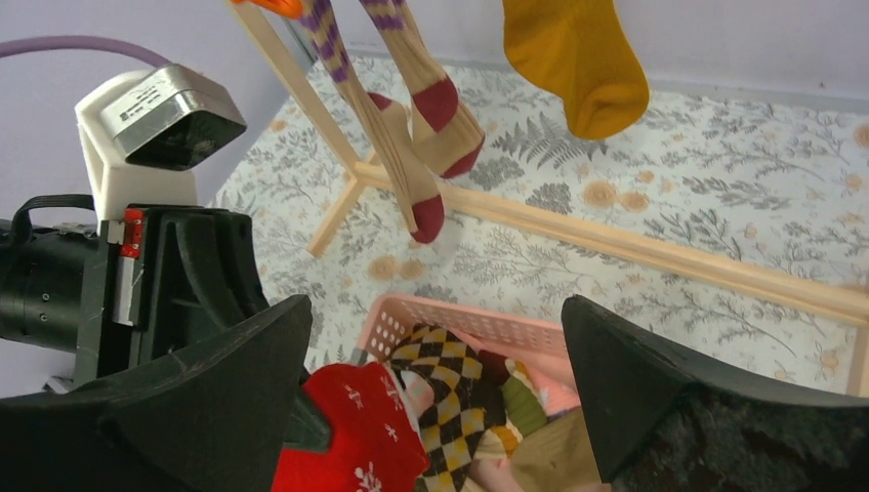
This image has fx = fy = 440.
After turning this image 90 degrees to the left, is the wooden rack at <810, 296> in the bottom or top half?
top

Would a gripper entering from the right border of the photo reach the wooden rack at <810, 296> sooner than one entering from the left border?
yes

